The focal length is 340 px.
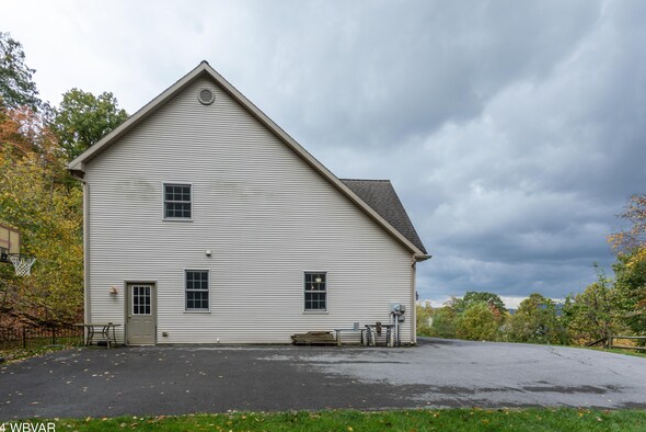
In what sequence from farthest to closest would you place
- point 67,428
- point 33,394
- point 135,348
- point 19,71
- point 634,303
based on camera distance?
point 19,71, point 634,303, point 135,348, point 33,394, point 67,428

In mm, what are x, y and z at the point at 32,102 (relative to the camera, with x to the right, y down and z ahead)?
(-26735, -10422, 30801)

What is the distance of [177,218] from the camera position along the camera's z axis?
13.6m

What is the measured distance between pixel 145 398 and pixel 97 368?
3.57 meters

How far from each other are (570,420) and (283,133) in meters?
12.4

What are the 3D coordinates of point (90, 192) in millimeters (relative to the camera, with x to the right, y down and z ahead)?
(-9165, -929, 13241)

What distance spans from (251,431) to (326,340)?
29.1 ft

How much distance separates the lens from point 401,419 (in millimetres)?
5748

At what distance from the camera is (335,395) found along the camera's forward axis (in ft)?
23.0

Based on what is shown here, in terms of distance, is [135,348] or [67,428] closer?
[67,428]

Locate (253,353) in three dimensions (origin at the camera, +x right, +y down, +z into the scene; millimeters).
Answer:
(-2375, 4680, 11581)

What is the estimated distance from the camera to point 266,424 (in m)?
5.38

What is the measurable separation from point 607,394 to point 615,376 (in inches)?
97.5

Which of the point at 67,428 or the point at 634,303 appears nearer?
the point at 67,428

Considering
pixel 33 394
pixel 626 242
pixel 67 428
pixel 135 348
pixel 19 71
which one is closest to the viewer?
pixel 67 428

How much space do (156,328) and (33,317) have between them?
986cm

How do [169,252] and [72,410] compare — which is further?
[169,252]

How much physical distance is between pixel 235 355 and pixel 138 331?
4702 millimetres

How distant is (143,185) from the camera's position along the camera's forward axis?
1351 centimetres

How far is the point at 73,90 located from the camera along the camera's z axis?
28905 mm

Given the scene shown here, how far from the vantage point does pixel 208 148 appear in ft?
46.0

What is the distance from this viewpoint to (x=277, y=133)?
1440 centimetres

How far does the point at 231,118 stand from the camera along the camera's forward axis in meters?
14.3
